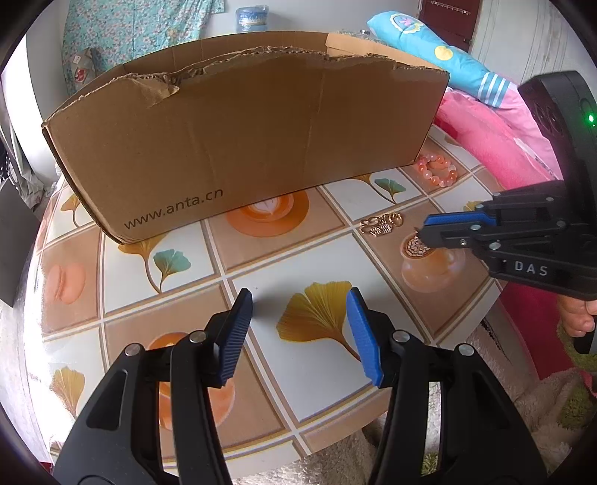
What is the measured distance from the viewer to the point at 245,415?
0.089 m

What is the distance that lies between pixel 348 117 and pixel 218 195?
105 mm

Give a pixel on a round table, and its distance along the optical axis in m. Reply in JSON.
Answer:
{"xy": [123, 261], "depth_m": 0.134}

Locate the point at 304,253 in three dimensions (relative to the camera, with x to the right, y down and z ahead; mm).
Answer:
(3, 10, 151)

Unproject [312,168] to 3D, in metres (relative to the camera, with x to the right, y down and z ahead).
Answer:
(0.010, -0.053, 0.170)

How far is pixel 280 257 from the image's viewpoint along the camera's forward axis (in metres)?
0.148

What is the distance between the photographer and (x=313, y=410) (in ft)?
0.308

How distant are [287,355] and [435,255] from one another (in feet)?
0.427

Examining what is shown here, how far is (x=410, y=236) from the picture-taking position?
16.6 cm

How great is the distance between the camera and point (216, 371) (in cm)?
6.4

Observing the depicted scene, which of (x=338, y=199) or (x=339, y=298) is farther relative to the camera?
(x=338, y=199)

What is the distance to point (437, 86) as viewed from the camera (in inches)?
5.55

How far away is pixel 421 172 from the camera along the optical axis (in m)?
0.216

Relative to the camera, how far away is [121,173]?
0.099 m

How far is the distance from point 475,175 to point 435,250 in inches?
6.10

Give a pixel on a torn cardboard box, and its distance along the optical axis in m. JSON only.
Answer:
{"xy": [243, 138], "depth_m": 0.123}

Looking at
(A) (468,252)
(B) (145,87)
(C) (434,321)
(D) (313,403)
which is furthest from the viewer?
(A) (468,252)

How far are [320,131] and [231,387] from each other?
0.540 ft

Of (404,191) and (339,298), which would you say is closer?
(339,298)
